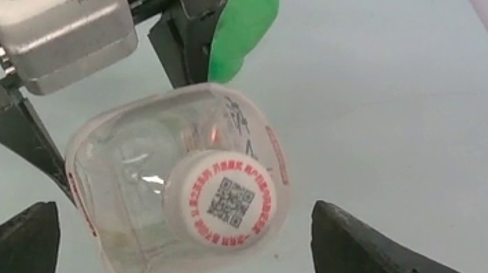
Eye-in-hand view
nearer to lens (the green bottle / the white cap):
the white cap
